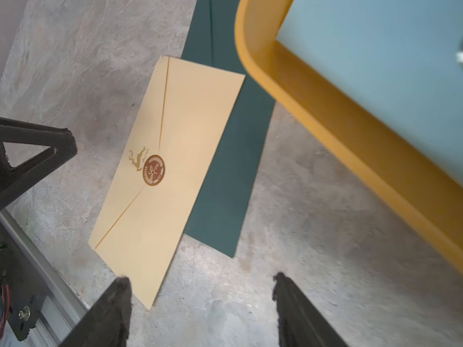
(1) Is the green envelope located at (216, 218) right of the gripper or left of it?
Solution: right
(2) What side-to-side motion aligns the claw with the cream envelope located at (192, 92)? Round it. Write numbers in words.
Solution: left by one centimetre
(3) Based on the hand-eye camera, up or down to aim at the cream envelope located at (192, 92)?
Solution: up
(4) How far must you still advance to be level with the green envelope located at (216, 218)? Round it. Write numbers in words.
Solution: ten centimetres
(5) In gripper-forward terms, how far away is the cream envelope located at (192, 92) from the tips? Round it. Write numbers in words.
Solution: eighteen centimetres
